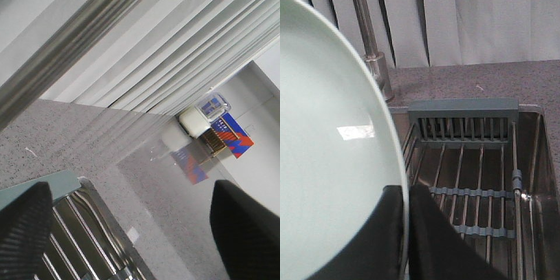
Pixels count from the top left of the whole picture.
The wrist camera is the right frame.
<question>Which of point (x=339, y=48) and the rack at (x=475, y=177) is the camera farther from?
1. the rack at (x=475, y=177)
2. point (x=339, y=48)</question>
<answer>1</answer>
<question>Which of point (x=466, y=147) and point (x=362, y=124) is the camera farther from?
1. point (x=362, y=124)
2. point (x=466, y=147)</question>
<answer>2</answer>
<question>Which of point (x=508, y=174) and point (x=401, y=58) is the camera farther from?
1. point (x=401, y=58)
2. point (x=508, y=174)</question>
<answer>1</answer>
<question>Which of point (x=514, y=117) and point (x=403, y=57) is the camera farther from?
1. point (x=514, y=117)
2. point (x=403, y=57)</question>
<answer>2</answer>
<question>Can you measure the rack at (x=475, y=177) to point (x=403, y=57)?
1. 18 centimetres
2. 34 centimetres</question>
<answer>2</answer>
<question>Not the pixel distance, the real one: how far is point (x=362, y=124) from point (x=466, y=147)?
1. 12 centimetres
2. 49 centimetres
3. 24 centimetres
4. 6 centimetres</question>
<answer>2</answer>
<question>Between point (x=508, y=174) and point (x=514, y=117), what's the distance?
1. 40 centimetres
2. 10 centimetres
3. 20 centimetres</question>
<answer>2</answer>
